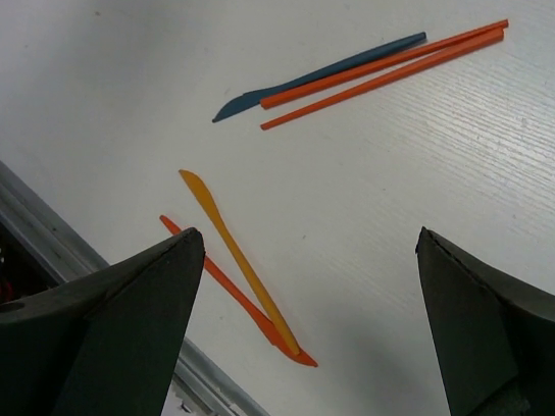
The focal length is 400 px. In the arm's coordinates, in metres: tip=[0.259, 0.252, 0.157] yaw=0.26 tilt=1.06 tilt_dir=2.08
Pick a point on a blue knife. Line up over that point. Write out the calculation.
Blue knife: pixel (316, 76)
Where the gripper would land: (398, 241)
Error right in the image: about -0.061 m
Error up in the image: about 0.126 m
Image right, in the arm's axes = (cos(yaw), sin(yaw)) = (cos(0.26), sin(0.26)) = (0.966, 0.257)
Image up, in the arm's axes = (-sin(yaw), cos(yaw)) = (-0.257, 0.966)
Move = error right * image right + error up * image up = -0.061 * (0.966, 0.257) + 0.126 * (-0.257, 0.966) = (-0.091, 0.106) m
New position = tip + move = (0.259, 0.252) + (-0.091, 0.106) = (0.168, 0.358) m
Length of the move = sqrt((-0.091)^2 + 0.106^2) = 0.140 m
Lined up before moving (within 0.02 m)? 0.140 >= 0.02, so no
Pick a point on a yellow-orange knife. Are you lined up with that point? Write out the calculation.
Yellow-orange knife: pixel (236, 261)
Where the gripper would land: (398, 241)
Error right in the image: about -0.134 m
Error up in the image: about -0.018 m
Image right, in the arm's axes = (cos(yaw), sin(yaw)) = (cos(0.26), sin(0.26)) = (0.966, 0.257)
Image up, in the arm's axes = (-sin(yaw), cos(yaw)) = (-0.257, 0.966)
Move = error right * image right + error up * image up = -0.134 * (0.966, 0.257) + (-0.018) * (-0.257, 0.966) = (-0.125, -0.052) m
New position = tip + move = (0.259, 0.252) + (-0.125, -0.052) = (0.134, 0.200) m
Length of the move = sqrt((-0.125)^2 + (-0.052)^2) = 0.135 m
Lined up (within 0.02 m)? 0.135 >= 0.02, so no
